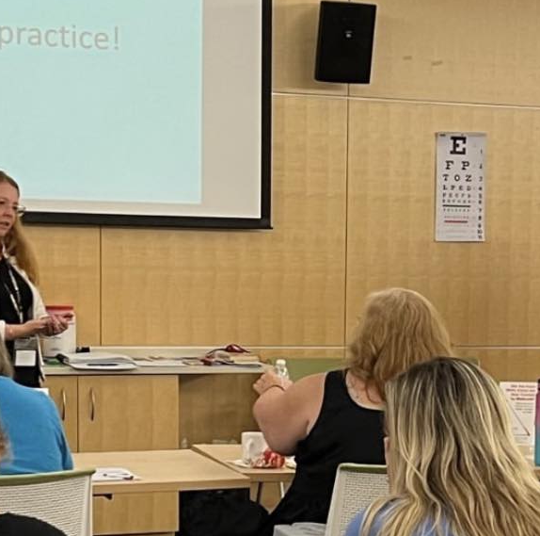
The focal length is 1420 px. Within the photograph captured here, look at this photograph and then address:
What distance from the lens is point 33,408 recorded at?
3.70 m

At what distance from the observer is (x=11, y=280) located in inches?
216

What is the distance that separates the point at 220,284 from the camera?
7.28 metres

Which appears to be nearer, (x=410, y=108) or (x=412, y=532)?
(x=412, y=532)

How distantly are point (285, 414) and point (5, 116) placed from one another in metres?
3.46

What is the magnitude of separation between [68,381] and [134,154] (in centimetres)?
122

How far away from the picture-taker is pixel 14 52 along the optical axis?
6897mm

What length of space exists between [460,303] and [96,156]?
2.15 m

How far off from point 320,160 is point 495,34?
3.98 feet

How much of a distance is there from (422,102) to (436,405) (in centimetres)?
542

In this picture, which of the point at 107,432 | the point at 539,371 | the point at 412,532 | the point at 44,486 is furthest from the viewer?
the point at 539,371

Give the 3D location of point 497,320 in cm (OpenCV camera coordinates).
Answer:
(126, 29, 781)

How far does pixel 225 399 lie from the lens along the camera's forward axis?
7.24 metres

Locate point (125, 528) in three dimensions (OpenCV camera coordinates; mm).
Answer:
(-684, 1236, 6738)

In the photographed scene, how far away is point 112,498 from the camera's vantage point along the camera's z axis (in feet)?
21.8

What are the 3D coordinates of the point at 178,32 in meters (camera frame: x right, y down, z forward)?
(-0.45, -1.17, 7.15)

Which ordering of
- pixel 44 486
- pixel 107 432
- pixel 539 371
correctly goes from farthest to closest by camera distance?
pixel 539 371 > pixel 107 432 > pixel 44 486

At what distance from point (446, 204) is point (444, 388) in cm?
540

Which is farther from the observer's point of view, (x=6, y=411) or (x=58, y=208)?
(x=58, y=208)

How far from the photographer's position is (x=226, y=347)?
7.28 metres

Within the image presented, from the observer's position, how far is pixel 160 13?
23.4ft

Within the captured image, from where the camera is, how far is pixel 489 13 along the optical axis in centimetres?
767

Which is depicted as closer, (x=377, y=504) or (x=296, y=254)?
(x=377, y=504)
